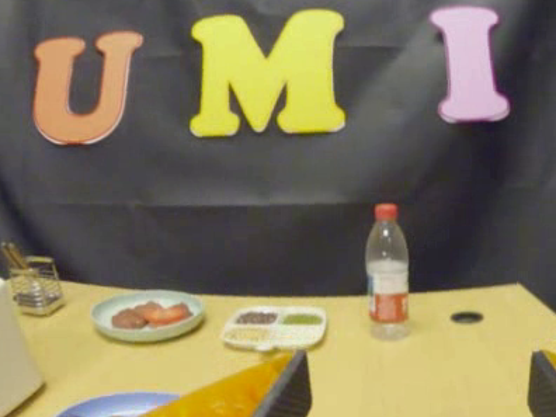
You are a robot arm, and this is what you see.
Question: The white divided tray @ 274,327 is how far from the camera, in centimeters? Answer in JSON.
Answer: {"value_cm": 71.7}

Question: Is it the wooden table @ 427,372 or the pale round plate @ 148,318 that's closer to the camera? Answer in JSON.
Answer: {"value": "wooden table"}

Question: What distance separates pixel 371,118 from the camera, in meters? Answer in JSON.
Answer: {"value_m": 0.979}

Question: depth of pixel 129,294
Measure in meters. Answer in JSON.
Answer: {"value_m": 0.878}

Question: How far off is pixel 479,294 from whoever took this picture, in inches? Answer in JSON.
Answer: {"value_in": 30.2}

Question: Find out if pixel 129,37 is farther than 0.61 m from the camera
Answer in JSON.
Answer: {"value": true}

